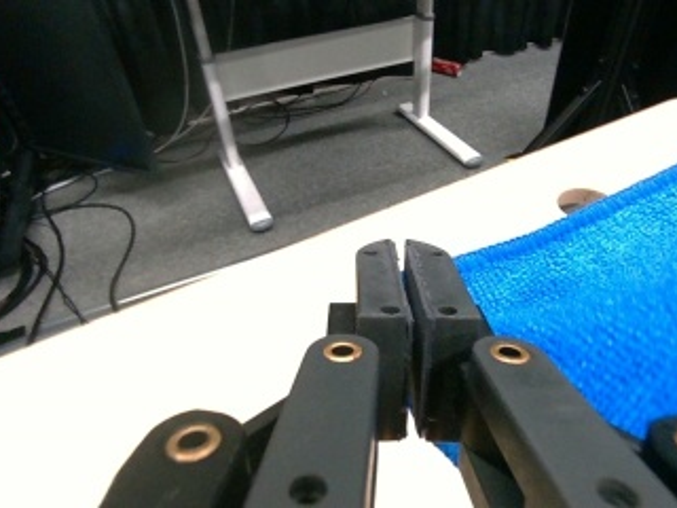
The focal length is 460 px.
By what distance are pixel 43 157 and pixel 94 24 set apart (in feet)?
2.53

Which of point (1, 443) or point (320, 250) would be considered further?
point (320, 250)

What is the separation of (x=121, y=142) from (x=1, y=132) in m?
0.49

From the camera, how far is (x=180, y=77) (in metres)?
1.69

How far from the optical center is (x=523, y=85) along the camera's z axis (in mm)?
1990

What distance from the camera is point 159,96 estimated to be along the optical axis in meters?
1.71

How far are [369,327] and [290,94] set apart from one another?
2018 millimetres

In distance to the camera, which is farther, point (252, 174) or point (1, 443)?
point (252, 174)

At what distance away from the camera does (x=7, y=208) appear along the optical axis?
4.411 feet

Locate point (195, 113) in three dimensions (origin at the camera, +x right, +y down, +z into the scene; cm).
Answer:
(-55.2, -54.5, 179.4)

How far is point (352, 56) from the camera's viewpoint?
5.085 feet

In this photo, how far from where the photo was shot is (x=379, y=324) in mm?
80

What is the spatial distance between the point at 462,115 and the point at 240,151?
88.4cm

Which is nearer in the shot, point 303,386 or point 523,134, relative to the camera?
point 303,386

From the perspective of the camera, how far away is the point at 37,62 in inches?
51.83

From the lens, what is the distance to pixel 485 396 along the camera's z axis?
0.07 metres

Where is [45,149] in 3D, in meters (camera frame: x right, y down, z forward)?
(-0.990, -0.354, 1.576)
